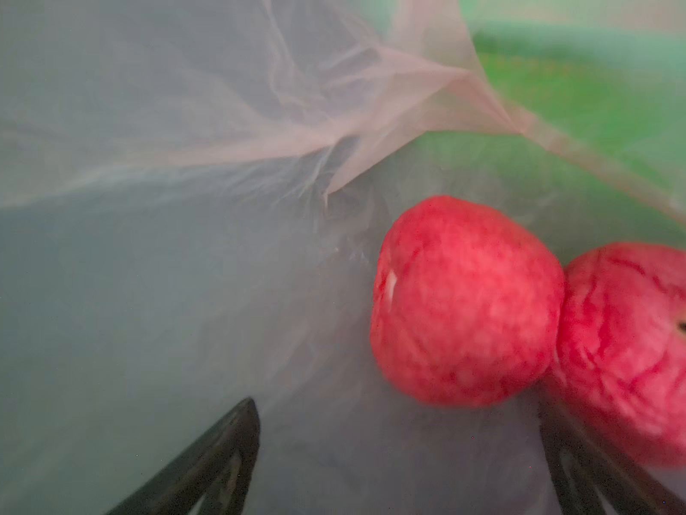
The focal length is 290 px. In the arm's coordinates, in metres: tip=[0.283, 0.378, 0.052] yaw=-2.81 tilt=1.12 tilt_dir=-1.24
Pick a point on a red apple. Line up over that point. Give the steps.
Red apple: pixel (675, 367)
Where the gripper would land: (387, 438)
Error right in the picture ≈ 0.085 m
Error up in the picture ≈ 0.010 m
Picture right, in the arm's axes = (cos(yaw), sin(yaw)) = (cos(-2.81), sin(-2.81)) = (-0.946, -0.326)
Picture up, in the arm's axes = (-sin(yaw), cos(yaw)) = (0.326, -0.946)
Move = error right * picture right + error up * picture up = 0.085 * (-0.946, -0.326) + 0.010 * (0.326, -0.946) = (-0.077, -0.037) m
Goal = tip + move = (0.283, 0.378) + (-0.077, -0.037) = (0.206, 0.341) m
Distance to move = sqrt((-0.077)^2 + (-0.037)^2) = 0.085 m
Lined up before the move (within 0.02 m)? 0.085 >= 0.02, so no
